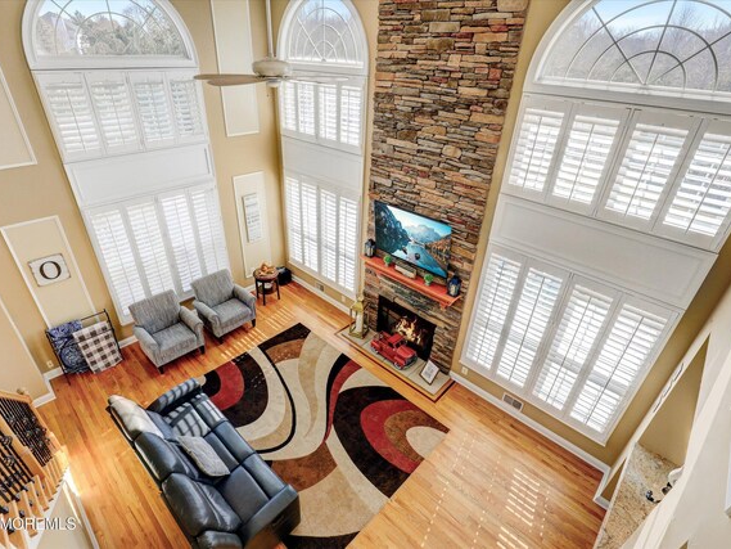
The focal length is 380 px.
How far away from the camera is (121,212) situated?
5.72 m

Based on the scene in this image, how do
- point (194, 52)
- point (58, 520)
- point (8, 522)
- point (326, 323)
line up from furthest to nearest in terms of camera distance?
point (326, 323), point (194, 52), point (58, 520), point (8, 522)

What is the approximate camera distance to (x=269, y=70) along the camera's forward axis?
3.36 meters

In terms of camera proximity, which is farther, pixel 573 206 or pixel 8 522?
pixel 573 206

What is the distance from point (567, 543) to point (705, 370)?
2471 mm

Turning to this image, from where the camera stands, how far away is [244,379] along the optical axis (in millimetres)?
5957

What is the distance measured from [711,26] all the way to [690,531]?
12.3ft

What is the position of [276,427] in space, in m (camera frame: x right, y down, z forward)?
(-1.23, 2.12, 5.27)

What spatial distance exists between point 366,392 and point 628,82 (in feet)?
16.0

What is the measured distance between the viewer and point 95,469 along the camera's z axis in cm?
460

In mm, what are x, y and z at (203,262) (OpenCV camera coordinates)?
(-2989, -215, 6990)

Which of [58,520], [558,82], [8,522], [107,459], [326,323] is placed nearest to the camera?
[8,522]

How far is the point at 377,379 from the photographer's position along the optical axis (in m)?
6.08

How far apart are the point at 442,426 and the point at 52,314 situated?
19.2 ft

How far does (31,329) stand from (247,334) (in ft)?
9.95

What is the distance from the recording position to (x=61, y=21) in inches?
180

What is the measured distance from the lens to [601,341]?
4.41 metres

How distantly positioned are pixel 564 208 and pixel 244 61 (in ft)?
17.8

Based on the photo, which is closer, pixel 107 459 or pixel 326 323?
pixel 107 459

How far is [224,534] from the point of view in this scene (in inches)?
127

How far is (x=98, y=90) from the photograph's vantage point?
197 inches

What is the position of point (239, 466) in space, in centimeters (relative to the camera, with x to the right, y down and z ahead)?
(-141, 213, 423)

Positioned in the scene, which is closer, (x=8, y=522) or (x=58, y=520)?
(x=8, y=522)
